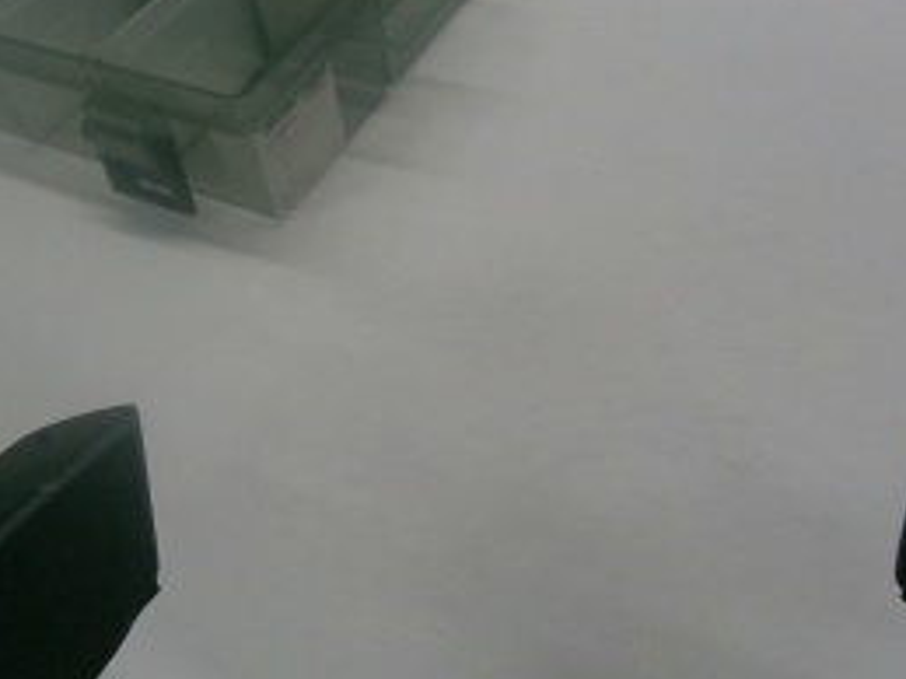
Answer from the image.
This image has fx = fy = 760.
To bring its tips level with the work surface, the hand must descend 5 cm.
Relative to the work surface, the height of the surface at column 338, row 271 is 0 cm.
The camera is 15 cm above the work surface.
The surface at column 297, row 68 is 4 cm above the work surface.
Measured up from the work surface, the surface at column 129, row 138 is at 3 cm.
